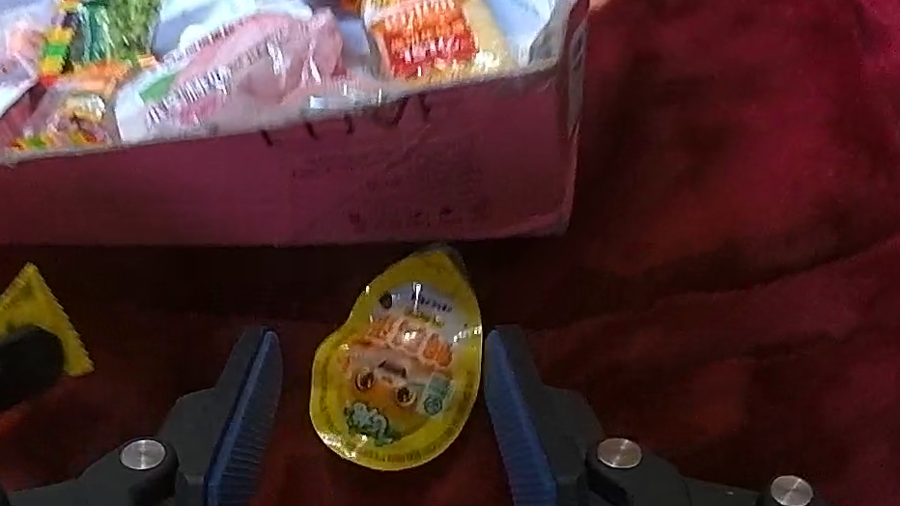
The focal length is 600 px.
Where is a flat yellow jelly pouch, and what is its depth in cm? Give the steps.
Pixel: (394, 379)
Edge pixels: (338, 455), (471, 288)
Size in pixels = sqrt((471 - 338)^2 + (455 - 288)^2) = 213 px
Real size: about 4.7 cm
Depth = focal length * real size / size in pixels = 600 * 4.7 / 213 = 13.2 cm
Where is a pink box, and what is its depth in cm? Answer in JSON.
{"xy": [239, 206], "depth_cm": 14.9}
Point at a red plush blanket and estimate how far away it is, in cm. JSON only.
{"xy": [819, 167], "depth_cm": 11.7}
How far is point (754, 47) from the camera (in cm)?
14.7
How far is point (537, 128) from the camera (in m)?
0.122
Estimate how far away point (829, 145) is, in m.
0.117
